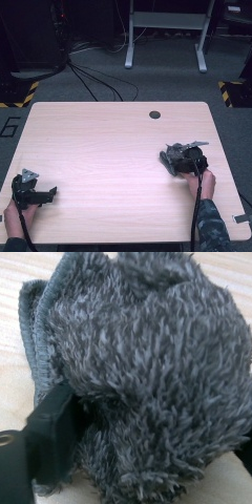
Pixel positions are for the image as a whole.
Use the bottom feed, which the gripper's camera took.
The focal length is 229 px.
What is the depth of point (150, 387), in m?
0.066
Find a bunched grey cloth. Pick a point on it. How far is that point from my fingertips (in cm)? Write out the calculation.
Where the fingertips would meet: at (148, 395), depth ~ 11.2 cm
Bunched grey cloth: at (150, 367), depth ~ 6.6 cm
Ahead = object depth - fingertip depth = 6.6 - 11.2 = -4.6 cm
Right of the fingertips ~ -0.3 cm
Down from the fingertips ~ -1.2 cm
Distance = sqrt(ahead**2 + right**2 + down**2) = sqrt((-4.6)**2 + (-0.3)**2 + (-1.2)**2) = 4.8 cm
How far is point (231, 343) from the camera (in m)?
0.069
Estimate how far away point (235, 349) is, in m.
0.069
